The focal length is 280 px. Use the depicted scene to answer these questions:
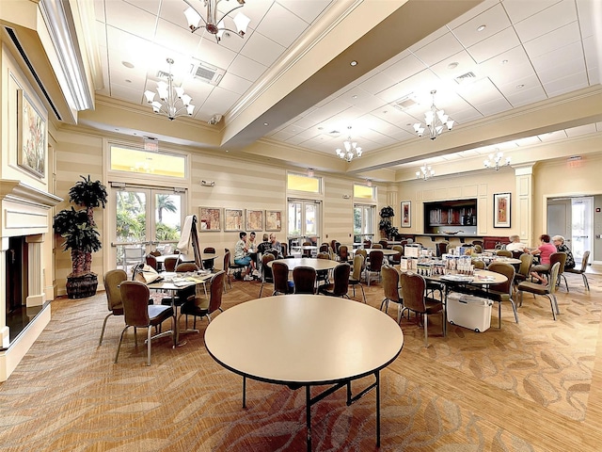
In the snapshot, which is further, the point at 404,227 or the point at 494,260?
the point at 404,227

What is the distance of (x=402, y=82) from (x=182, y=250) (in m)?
4.95

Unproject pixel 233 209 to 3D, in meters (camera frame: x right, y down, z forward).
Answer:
(-2.15, -0.53, 8.87)

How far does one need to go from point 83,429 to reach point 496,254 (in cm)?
816

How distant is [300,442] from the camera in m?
2.09

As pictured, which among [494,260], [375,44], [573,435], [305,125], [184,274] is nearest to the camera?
[573,435]

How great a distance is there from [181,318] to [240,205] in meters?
4.72

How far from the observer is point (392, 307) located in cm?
537

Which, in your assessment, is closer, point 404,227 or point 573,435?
point 573,435

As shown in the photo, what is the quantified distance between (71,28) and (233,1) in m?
1.95

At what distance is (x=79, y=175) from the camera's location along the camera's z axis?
6.43m

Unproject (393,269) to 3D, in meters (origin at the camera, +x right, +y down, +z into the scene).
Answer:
(1.40, 0.66, 4.20)

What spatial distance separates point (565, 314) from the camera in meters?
4.92

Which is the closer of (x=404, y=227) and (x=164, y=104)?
(x=164, y=104)

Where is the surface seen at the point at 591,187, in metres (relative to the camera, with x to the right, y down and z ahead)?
(9.05, -1.19, 8.66)

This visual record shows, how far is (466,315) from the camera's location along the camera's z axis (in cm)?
429

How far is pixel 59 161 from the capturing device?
20.4ft

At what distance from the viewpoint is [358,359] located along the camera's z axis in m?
1.48

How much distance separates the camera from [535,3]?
339cm

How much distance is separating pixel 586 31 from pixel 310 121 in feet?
16.4

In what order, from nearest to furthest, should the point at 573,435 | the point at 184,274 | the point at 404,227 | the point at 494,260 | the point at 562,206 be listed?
1. the point at 573,435
2. the point at 184,274
3. the point at 494,260
4. the point at 562,206
5. the point at 404,227

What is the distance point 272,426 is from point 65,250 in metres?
5.78

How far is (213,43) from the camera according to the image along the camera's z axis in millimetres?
4254
